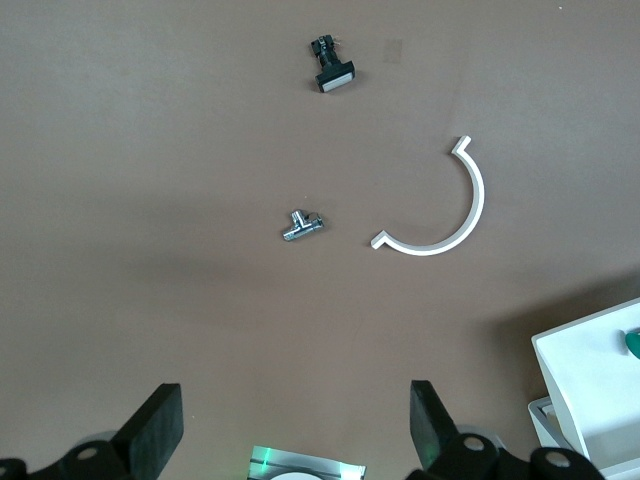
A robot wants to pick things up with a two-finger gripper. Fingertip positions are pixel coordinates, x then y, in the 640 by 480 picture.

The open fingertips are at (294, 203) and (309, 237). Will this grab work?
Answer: Yes

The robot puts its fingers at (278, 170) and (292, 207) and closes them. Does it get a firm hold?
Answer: No

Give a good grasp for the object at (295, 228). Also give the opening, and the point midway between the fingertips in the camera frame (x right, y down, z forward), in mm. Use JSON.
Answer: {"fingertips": [[292, 203], [308, 238]], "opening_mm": 55, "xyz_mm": [-32, -32, 555]}

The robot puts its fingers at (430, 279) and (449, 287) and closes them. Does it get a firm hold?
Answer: No

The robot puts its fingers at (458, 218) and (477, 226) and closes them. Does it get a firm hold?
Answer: Yes

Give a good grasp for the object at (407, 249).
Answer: [[454, 223], [470, 237]]

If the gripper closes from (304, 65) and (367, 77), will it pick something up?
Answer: Yes

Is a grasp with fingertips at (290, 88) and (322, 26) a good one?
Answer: No

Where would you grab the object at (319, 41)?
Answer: [[303, 87], [363, 57]]

